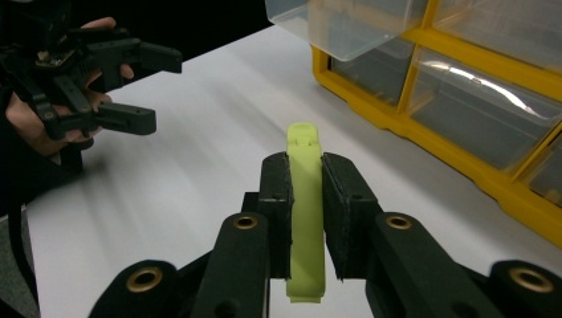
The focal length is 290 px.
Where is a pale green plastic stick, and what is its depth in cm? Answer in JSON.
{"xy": [306, 281], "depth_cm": 8.5}
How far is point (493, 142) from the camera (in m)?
0.249
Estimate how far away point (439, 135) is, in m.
0.290
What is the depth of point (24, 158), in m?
0.258
